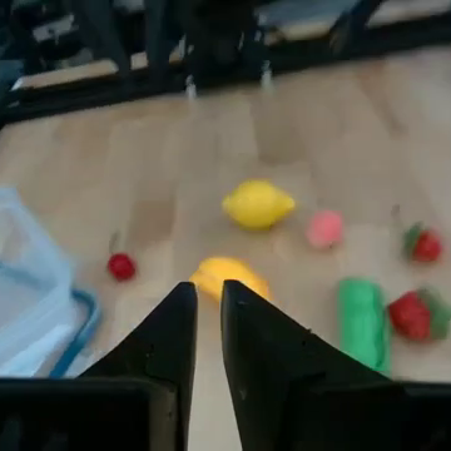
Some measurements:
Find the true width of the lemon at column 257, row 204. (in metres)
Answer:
Approximately 0.046 m.
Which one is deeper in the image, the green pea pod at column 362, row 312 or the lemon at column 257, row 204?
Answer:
It would be the lemon.
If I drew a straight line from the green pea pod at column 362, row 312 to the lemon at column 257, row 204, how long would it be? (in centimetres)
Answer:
Just about 12.6 cm.
